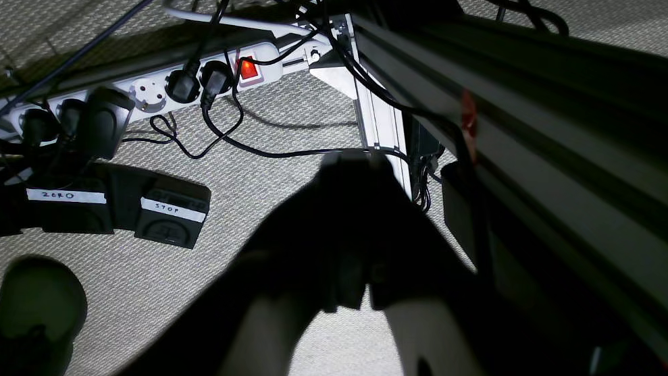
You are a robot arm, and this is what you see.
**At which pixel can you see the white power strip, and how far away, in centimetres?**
141,90, 41.6 centimeters

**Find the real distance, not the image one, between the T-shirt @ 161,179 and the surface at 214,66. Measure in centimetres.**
no T-shirt visible

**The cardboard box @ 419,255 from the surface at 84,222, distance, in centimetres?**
no cardboard box in view

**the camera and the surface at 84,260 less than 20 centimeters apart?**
no

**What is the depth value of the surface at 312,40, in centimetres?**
40.1 centimeters

